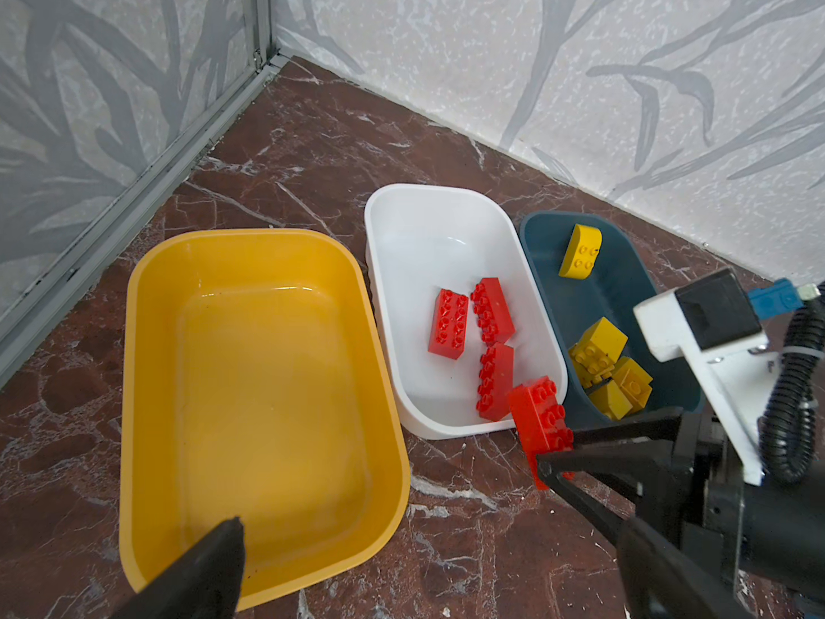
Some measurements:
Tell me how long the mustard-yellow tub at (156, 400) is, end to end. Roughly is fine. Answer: 0.25 m.
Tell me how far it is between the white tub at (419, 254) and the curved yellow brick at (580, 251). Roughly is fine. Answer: 0.20 m.
